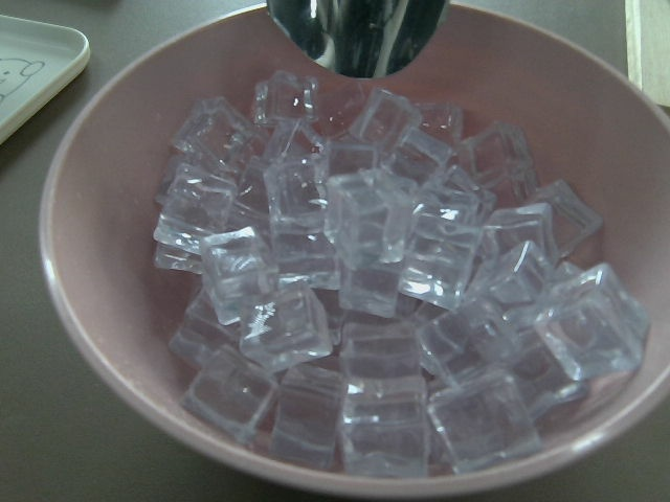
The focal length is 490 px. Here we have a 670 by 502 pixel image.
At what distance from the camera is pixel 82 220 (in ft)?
0.564

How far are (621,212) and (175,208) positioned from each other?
6.89 inches

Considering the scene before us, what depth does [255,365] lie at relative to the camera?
7.04 inches

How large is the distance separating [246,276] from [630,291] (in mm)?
137

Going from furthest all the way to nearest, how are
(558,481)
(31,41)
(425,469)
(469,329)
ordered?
(31,41)
(558,481)
(469,329)
(425,469)

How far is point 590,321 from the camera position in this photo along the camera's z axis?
0.503ft

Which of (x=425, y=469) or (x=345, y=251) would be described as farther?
(x=345, y=251)

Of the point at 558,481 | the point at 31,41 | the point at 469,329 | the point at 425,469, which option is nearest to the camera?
the point at 425,469

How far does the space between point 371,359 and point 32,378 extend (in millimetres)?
156

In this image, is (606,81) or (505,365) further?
(606,81)

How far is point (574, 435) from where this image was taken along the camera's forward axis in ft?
0.403

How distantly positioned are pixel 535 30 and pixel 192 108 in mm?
154

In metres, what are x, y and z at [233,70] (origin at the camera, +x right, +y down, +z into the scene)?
(-0.047, -0.085, 0.227)

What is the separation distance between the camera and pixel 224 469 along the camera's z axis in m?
0.195

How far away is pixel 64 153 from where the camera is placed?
16.8 centimetres

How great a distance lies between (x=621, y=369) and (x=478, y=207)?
83mm

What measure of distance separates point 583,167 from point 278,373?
15.0 cm

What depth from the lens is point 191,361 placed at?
193mm

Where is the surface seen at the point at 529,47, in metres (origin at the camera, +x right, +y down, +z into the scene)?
(0.084, -0.090, 0.212)

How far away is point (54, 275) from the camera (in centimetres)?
13.9

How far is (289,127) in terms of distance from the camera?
235 millimetres

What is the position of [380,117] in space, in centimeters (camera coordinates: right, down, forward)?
(2.2, -6.6, 23.7)

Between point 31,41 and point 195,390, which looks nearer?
point 195,390
